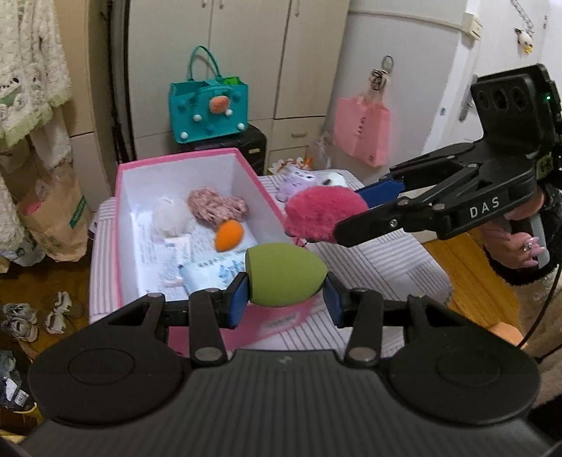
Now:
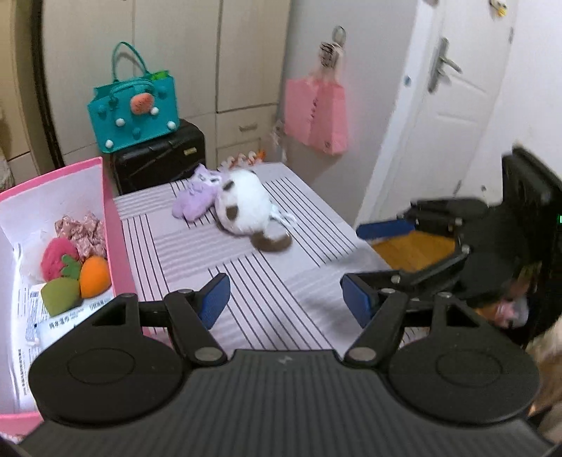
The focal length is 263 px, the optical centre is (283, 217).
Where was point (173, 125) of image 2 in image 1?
[242, 126]
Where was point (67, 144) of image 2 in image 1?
[138, 130]
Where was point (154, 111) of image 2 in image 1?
[228, 112]
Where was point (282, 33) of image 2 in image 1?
[335, 54]
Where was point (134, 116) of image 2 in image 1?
[210, 114]
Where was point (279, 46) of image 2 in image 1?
[332, 65]
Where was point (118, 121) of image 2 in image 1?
[195, 117]
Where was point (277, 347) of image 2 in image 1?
[360, 287]
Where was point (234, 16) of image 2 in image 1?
[297, 35]
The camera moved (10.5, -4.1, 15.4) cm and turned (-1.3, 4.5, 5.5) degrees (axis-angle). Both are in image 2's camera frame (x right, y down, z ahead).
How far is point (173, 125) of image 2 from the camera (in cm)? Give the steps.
In image 1: (242, 126)
Lens distortion: too large to triangulate
Depth by eye ≈ 80.0 cm
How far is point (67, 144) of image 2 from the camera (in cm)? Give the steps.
In image 1: (138, 130)
Lens distortion: too large to triangulate
Depth by eye ≈ 70.7 cm
